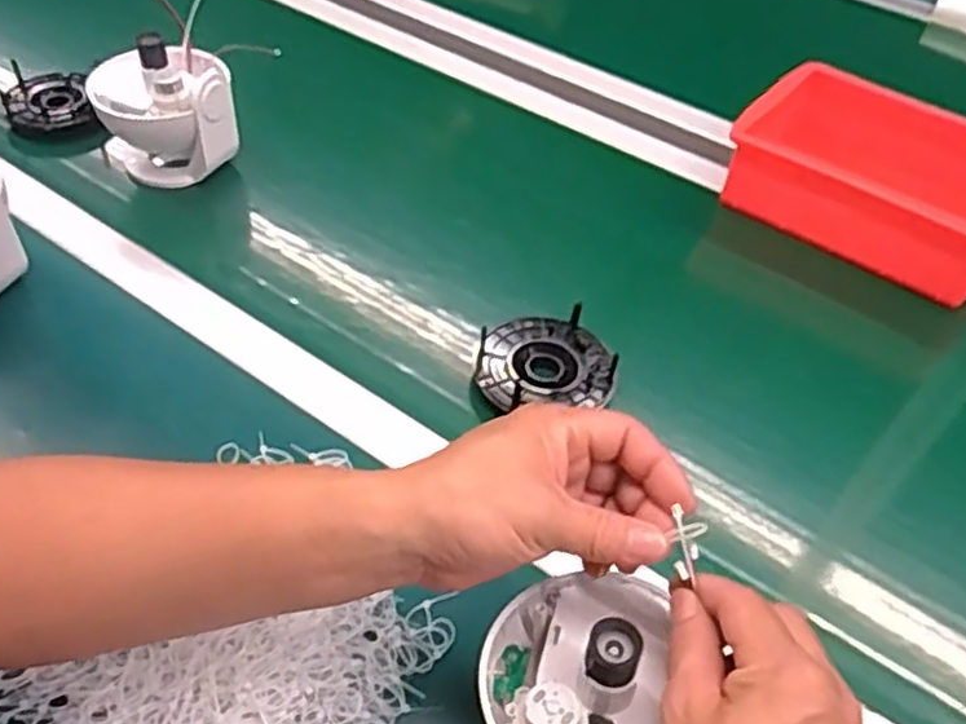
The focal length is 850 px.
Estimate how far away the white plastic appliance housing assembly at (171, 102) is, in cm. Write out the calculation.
Opposite edges: (155, 32), (155, 187)
Actual span ≈ 14.0 cm
Apparent span = 187 - 32 = 155 px
Distance from the camera = focal length × actual span / apparent span = 850 × 14.0 / 155 = 76.8 cm
